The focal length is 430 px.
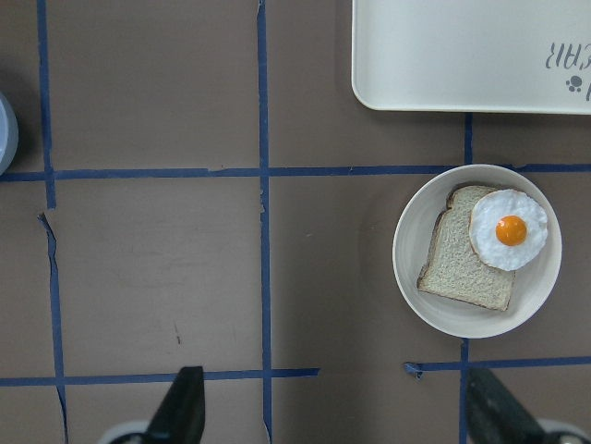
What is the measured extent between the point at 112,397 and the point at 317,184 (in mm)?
342

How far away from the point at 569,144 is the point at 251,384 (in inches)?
18.55

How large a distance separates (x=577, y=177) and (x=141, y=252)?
0.520m

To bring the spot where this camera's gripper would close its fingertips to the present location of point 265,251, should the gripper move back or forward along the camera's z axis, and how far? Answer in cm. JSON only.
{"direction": "forward", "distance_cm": 33.5}

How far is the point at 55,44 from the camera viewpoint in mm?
466

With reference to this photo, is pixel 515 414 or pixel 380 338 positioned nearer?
pixel 515 414

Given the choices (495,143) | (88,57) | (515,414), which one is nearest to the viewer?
(515,414)

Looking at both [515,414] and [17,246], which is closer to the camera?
[515,414]

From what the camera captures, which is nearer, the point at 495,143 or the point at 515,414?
the point at 515,414

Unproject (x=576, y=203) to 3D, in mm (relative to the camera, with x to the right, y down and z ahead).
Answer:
(335, -25, 513)

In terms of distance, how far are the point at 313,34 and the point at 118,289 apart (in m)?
0.363

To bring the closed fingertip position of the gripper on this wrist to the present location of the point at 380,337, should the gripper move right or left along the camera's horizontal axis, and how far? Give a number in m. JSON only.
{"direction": "right", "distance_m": 0.086}

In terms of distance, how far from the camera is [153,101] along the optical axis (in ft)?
1.563

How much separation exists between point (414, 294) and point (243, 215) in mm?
216

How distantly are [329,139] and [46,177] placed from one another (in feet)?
1.045

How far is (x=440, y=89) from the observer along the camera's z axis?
0.491m

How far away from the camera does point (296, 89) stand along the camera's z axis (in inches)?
19.08

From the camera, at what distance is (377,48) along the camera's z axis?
484 mm

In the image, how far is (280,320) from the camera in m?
0.502

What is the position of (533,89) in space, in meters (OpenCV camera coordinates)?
(0.274, -0.156, 0.498)

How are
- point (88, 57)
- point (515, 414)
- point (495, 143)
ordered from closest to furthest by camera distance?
point (515, 414)
point (88, 57)
point (495, 143)

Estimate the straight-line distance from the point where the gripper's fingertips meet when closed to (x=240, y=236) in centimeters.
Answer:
34.4

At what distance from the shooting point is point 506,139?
1.649 ft

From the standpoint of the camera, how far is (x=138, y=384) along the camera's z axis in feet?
1.630

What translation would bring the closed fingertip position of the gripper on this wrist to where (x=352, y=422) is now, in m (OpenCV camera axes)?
(0.053, 0.181, 0.355)

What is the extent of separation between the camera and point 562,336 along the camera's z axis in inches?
20.61

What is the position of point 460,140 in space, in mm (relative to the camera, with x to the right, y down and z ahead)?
(189, -97, 499)
